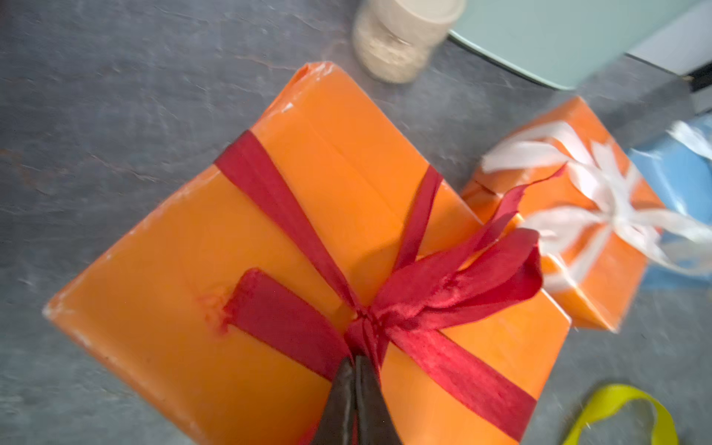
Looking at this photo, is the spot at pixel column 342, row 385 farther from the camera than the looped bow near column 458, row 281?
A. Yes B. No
B. No
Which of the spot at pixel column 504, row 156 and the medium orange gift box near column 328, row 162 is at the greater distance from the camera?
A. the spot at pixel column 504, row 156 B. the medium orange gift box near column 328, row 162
A. the spot at pixel column 504, row 156
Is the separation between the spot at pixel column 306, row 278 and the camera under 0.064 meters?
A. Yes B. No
B. No
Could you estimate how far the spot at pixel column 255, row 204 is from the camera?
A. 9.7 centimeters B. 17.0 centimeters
A. 9.7 centimeters
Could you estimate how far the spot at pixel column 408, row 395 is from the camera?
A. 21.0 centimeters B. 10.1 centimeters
B. 10.1 centimeters
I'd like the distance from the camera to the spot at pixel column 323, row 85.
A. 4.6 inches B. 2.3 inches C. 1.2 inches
A. 4.6 inches
